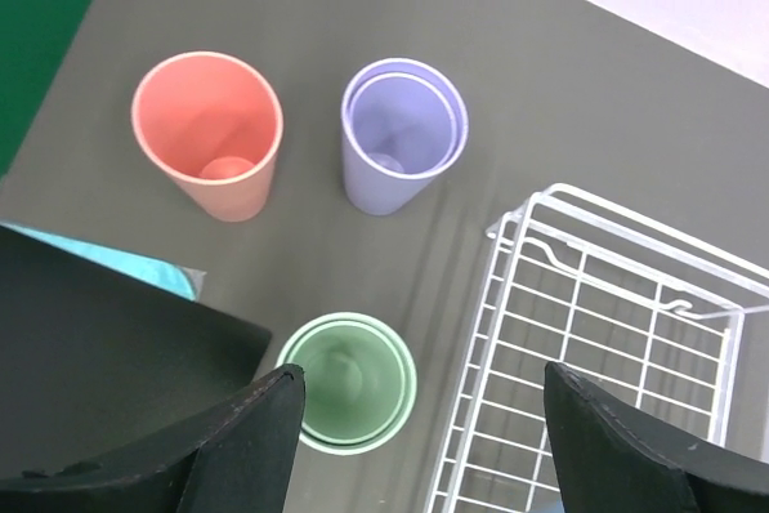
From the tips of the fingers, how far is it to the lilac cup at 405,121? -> 30.1cm from the fingertips.
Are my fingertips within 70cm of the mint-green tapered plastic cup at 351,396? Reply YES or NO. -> YES.
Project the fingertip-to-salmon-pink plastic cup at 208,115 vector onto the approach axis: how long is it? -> Approx. 26.5cm.
